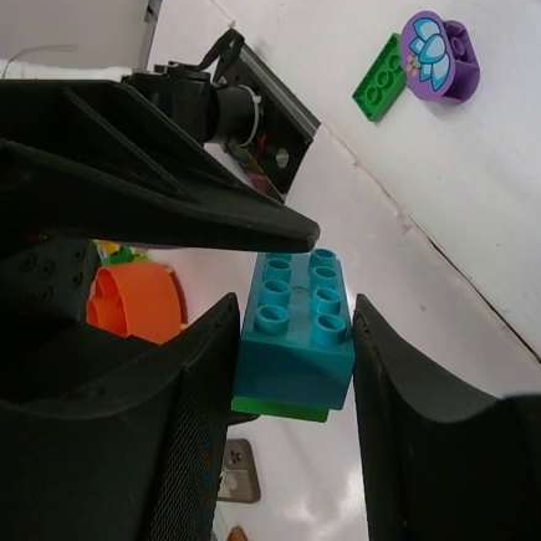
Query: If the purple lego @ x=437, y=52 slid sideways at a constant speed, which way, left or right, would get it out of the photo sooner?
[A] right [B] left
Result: [A] right
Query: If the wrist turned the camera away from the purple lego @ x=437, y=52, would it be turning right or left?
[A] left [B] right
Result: [A] left
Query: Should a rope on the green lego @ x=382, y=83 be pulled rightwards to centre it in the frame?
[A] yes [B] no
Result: [B] no
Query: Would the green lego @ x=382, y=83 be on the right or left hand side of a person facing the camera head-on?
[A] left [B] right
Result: [A] left
